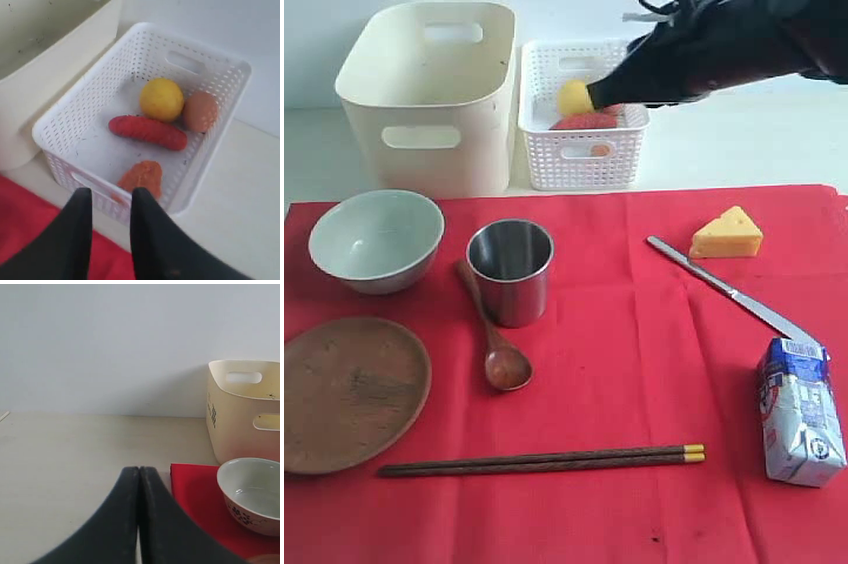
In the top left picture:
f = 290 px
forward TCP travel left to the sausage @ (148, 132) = 209 mm
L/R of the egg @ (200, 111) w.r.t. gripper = right
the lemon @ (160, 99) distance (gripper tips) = 234 mm
